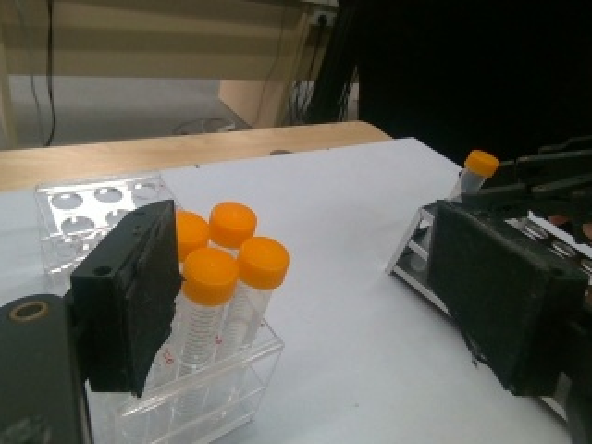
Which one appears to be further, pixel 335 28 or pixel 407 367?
pixel 335 28

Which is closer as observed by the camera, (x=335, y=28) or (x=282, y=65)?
(x=335, y=28)

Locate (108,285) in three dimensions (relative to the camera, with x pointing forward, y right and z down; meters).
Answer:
(0.065, -0.032, 0.011)

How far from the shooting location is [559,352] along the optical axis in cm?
7.3

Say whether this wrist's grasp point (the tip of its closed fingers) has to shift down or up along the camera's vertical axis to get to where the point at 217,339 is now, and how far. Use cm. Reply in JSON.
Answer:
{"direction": "down", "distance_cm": 4.7}

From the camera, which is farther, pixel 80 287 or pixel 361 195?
pixel 361 195

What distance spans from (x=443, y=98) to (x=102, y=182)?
4.092 feet

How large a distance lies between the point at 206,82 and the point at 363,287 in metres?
2.484

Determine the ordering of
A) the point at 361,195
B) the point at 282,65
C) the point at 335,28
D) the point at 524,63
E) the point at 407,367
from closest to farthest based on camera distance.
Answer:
the point at 407,367 < the point at 361,195 < the point at 524,63 < the point at 335,28 < the point at 282,65

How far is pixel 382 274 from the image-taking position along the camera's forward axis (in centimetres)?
37.0

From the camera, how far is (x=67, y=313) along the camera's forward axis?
0.212 feet

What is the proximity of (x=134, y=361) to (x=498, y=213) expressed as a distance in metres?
0.284

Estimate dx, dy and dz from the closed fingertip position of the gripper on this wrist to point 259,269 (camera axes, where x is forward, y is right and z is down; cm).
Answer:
(4.2, -1.4, 1.1)

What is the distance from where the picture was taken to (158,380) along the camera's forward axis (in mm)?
160

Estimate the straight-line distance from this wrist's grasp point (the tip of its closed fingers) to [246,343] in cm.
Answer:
9.0

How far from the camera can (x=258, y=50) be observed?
5.540 feet

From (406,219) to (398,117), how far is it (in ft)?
3.573

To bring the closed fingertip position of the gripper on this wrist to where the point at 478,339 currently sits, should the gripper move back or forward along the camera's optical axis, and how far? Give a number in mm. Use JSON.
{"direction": "back", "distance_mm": 29}

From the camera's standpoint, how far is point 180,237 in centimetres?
15.5

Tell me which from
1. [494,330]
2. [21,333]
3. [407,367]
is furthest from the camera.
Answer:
[407,367]

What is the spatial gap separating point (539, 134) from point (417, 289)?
3.083 ft

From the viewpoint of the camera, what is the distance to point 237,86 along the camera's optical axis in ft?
7.034

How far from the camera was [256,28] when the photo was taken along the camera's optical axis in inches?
64.10

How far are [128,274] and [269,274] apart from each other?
9.0cm

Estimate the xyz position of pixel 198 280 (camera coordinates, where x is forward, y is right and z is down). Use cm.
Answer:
(14.1, -3.5, 2.1)

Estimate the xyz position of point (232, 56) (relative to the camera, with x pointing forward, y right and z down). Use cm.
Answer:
(164.4, -26.7, -68.6)

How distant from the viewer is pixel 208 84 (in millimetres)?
2540
